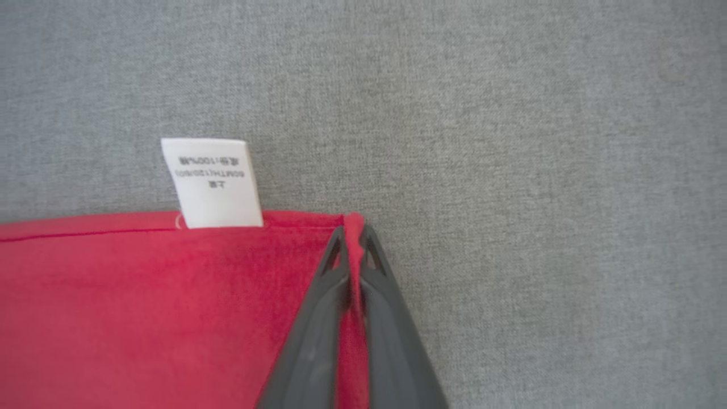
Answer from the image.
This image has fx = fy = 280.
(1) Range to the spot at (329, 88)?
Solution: The estimated depth of the spot at (329, 88) from the camera is 10.4 cm.
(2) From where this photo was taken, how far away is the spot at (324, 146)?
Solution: The spot at (324, 146) appears at a camera distance of 10.2 cm.
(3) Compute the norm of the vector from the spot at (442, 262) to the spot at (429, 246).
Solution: Between the spot at (442, 262) and the spot at (429, 246), the distance is 0.7 cm.
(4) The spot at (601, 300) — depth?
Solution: From the viewpoint of this photo, the spot at (601, 300) is 9.8 cm away.
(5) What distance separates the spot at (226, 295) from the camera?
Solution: The estimated depth of the spot at (226, 295) from the camera is 10.0 cm.
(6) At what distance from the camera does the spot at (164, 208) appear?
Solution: The spot at (164, 208) is at a depth of 10.4 cm.
